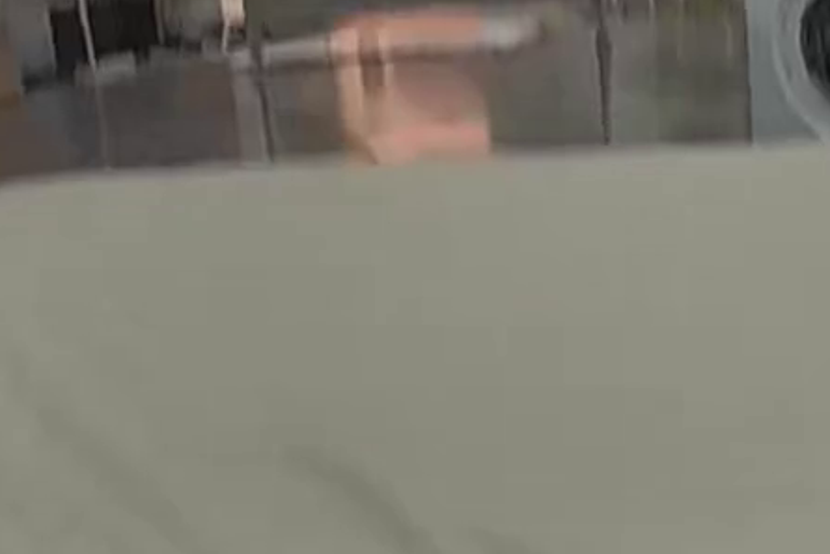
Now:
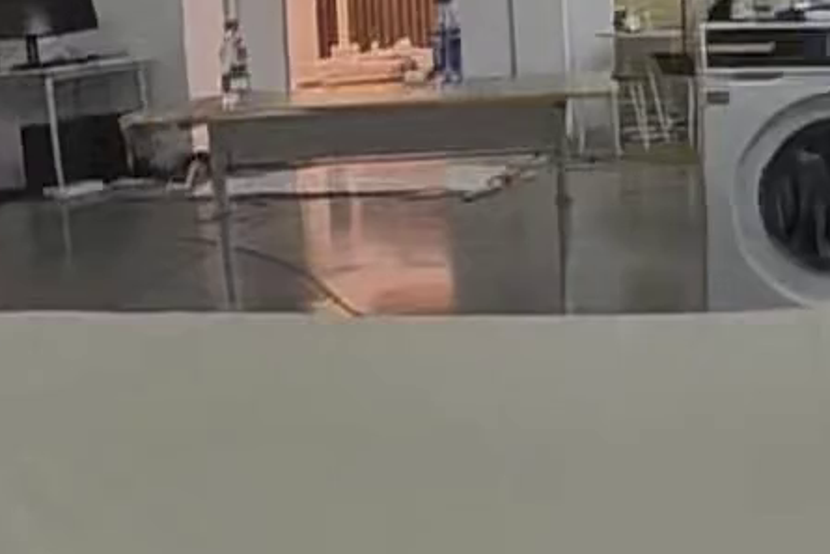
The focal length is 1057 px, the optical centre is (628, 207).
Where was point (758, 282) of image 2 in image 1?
[801, 124]
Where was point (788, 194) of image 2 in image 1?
[829, 36]
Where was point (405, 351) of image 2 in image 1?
[457, 191]
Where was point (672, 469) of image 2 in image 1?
[738, 294]
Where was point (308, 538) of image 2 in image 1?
[374, 374]
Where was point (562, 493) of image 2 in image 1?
[628, 320]
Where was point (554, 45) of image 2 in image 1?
out of view
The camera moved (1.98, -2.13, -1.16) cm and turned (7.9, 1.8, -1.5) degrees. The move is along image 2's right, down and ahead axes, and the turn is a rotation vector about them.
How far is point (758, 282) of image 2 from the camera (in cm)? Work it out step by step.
In image 1: (801, 124)
Lens distortion: small
Corrected for the turn = (801, 124) rotated by (-7.9, -1.8, 1.5) degrees = (767, 274)
Shift in x = 767 - 758 = 9 px, too small to triangulate
Depth by eye ≈ 229.4 cm
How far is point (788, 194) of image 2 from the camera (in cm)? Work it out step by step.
In image 1: (829, 36)
Lens distortion: small
Corrected for the turn = (829, 36) rotated by (-7.9, -1.8, 1.5) degrees = (795, 188)
Shift in x = 795 - 788 = 7 px, too small to triangulate
Depth by eye ≈ 234.6 cm
